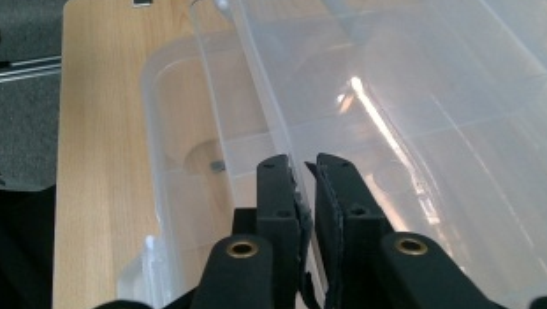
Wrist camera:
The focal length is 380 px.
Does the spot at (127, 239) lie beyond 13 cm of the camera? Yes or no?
yes
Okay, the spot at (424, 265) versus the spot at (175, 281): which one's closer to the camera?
spot at (424, 265)
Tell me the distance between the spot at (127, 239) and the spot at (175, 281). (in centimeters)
13.0
